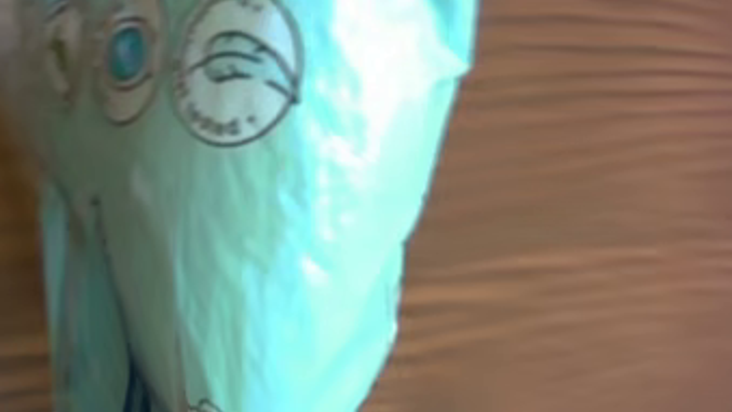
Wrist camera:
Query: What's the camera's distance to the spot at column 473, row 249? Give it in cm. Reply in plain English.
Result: The estimated depth of the spot at column 473, row 249 from the camera is 28.5cm.
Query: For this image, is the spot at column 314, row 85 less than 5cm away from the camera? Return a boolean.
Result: False
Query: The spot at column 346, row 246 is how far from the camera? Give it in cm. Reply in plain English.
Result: From where the picture was taken, the spot at column 346, row 246 is about 7.7cm away.
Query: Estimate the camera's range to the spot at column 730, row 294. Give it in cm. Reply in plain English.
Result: Relative to the camera, the spot at column 730, row 294 sits at a depth of 44.8cm.
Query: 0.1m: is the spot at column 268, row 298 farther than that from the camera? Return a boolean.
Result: False
